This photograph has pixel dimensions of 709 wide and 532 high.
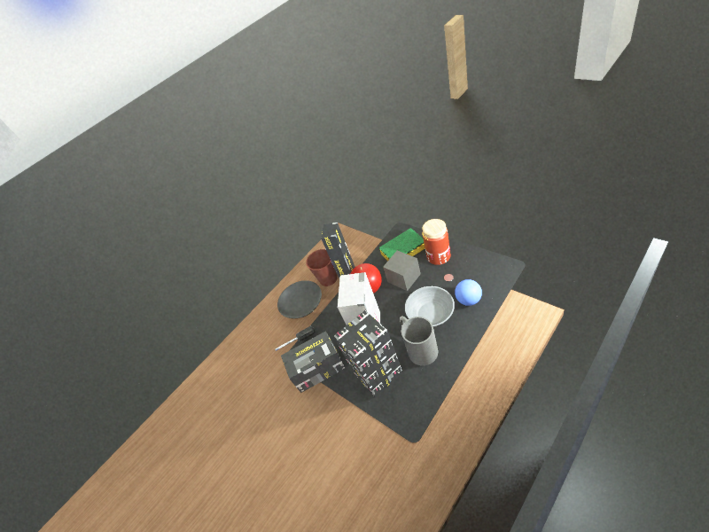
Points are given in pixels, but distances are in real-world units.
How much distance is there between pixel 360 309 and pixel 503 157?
1.827m

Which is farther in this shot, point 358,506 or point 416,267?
point 416,267

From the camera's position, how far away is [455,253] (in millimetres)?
1108

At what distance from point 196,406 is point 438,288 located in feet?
2.138

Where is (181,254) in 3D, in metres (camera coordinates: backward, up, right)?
(-2.535, 0.073, -1.058)

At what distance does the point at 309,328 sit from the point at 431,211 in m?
1.361

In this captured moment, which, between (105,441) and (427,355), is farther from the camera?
(105,441)

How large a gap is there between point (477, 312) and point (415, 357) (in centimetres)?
19.3

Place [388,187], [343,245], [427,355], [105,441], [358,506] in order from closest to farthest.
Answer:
[358,506] < [427,355] < [343,245] < [105,441] < [388,187]

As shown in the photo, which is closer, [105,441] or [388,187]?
[105,441]

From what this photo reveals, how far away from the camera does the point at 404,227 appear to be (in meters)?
1.220

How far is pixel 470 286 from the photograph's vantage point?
3.125ft

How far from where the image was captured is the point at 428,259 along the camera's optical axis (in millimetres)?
1097

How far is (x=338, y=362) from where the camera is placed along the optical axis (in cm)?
93.9

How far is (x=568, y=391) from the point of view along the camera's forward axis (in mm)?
1450

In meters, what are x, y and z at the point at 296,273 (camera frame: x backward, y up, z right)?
(-1.213, -0.022, -0.170)

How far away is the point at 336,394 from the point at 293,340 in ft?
0.610

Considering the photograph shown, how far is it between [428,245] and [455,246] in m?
0.115

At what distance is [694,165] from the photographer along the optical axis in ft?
6.431

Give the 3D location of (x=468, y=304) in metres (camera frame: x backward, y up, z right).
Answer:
(-0.966, -0.090, 0.265)

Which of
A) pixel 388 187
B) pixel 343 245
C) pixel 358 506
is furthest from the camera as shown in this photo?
pixel 388 187

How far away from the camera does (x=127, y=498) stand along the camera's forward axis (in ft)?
2.948

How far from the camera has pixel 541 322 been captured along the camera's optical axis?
0.919 meters
